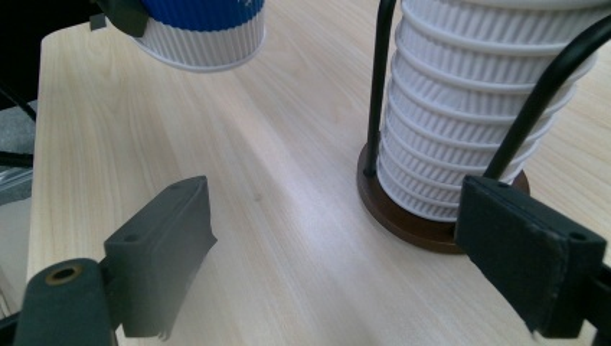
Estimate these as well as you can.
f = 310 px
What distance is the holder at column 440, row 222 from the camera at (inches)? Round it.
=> 7 in.
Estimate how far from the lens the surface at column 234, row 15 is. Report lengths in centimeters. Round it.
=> 14 cm.
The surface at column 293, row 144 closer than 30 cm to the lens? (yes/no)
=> Yes.
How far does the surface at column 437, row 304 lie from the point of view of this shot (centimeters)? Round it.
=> 17 cm.
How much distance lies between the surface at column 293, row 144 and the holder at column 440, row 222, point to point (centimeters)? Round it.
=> 12 cm.
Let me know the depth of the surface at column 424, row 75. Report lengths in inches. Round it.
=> 5 in.
